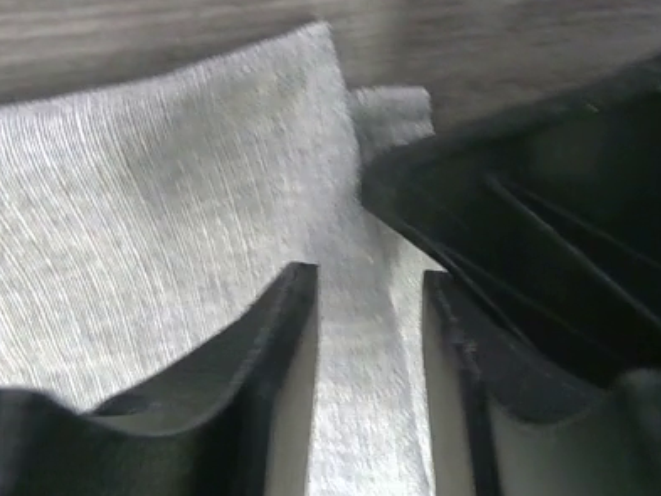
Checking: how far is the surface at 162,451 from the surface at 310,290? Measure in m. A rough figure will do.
0.09 meters
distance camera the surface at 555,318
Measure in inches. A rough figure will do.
5 inches
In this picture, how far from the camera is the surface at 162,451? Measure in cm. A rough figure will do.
5 centimeters
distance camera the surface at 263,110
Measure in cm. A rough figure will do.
15 centimeters
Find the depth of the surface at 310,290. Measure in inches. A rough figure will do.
5 inches
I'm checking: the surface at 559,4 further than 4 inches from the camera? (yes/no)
Yes
